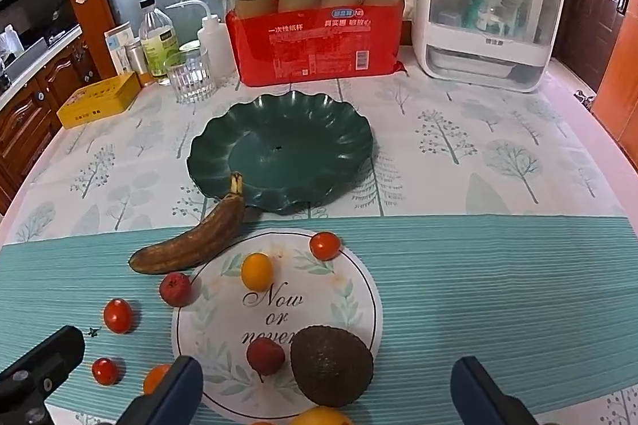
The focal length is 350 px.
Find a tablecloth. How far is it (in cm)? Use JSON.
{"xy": [524, 281], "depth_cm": 32.9}
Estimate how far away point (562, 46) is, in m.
2.05
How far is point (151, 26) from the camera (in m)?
0.51
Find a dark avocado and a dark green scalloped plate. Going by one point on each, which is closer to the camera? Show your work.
Dark avocado: pixel (330, 364), depth ~ 24.6 cm
Dark green scalloped plate: pixel (302, 150), depth ~ 44.1 cm
Comparison: 24.6 < 44.1
Answer: dark avocado
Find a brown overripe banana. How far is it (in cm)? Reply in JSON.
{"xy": [190, 241], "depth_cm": 33.5}
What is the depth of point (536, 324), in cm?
30.1
